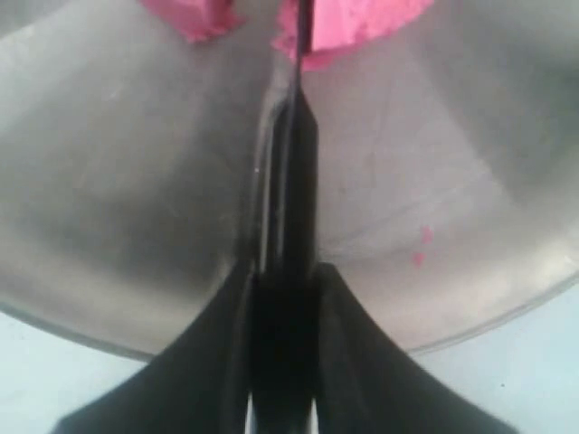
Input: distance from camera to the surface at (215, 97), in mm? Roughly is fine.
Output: Around 121 millimetres
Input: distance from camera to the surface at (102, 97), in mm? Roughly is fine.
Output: Around 117 millimetres
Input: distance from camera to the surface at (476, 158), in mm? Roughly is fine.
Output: Around 134 millimetres
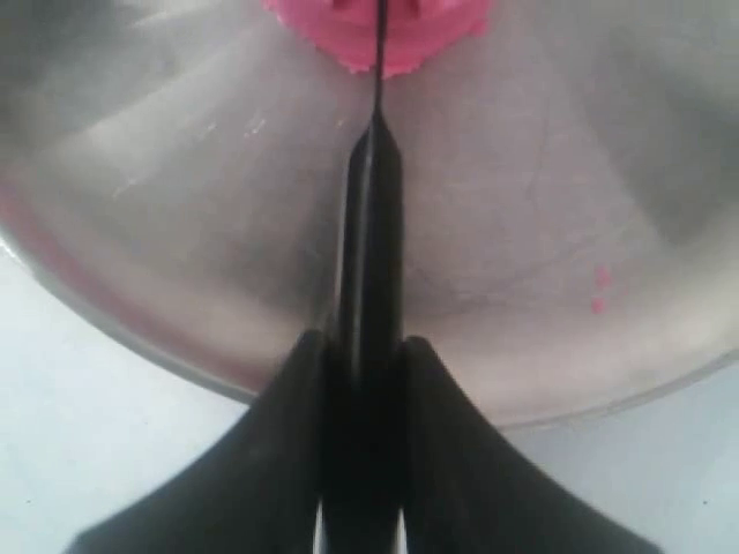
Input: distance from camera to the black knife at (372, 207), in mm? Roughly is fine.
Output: Around 121 millimetres
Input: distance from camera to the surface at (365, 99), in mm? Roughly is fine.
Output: Around 132 millimetres
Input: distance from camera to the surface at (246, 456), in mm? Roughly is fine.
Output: Around 78 millimetres
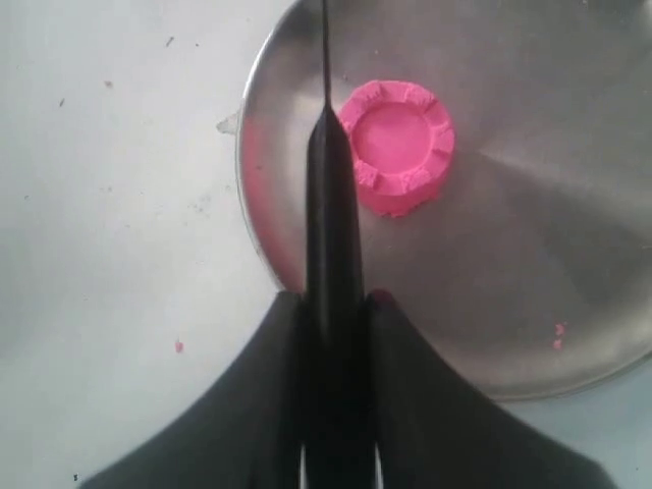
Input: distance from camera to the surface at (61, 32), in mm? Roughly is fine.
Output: Around 341 millimetres
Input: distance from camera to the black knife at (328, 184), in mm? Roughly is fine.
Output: Around 129 millimetres
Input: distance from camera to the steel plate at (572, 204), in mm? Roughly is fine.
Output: Around 277 millimetres
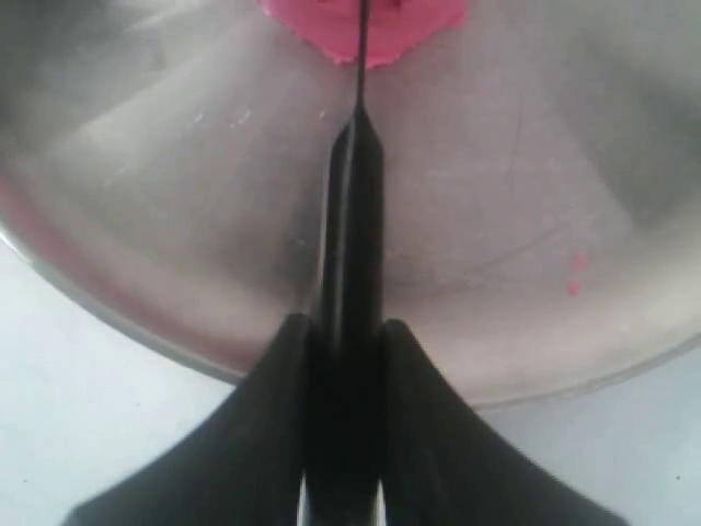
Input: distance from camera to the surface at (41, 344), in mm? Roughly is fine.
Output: Around 151 millimetres
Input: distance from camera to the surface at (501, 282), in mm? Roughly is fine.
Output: Around 134 millimetres
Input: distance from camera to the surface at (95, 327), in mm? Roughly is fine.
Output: Around 151 millimetres
